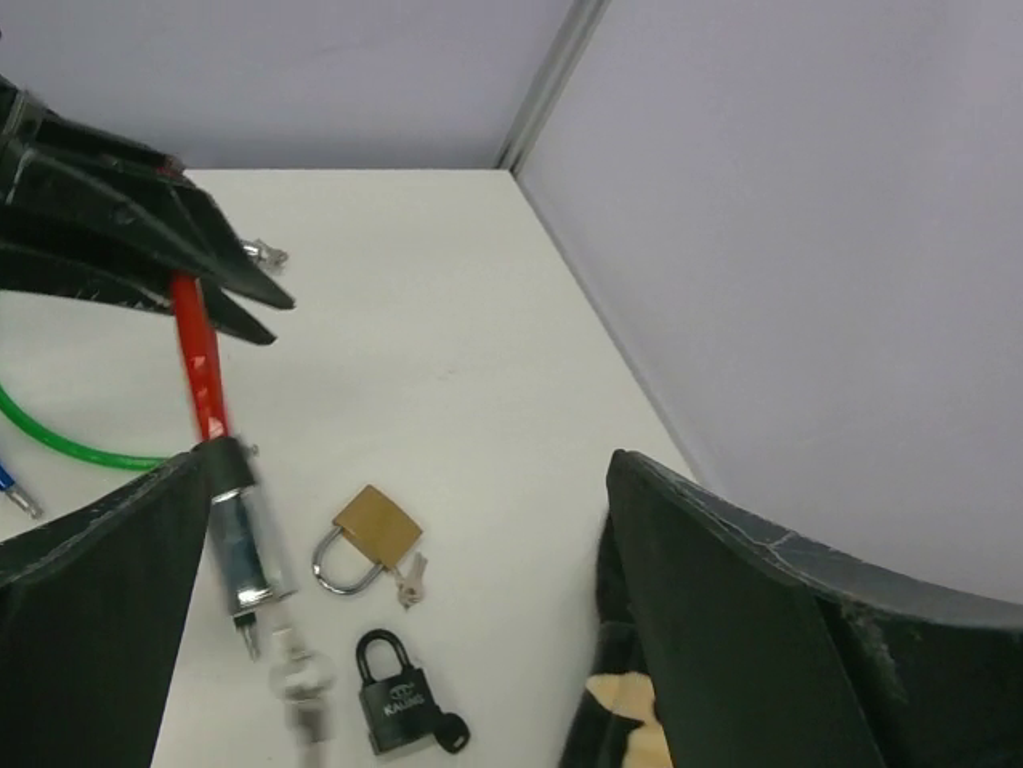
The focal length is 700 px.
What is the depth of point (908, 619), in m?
0.06
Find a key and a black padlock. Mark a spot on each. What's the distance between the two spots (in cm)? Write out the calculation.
Key: at (408, 581), depth ≈ 60.7 cm
Black padlock: at (403, 714), depth ≈ 52.0 cm
Difference in the image plane ≈ 7.7 cm
Depth difference = 60.7 - 52.0 = 8.7 cm
Distance = √(difference in the image plane² + depth difference²) = √(7.7² + 8.7²) = 11.6 cm
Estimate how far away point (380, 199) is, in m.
0.89
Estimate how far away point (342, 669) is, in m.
0.55
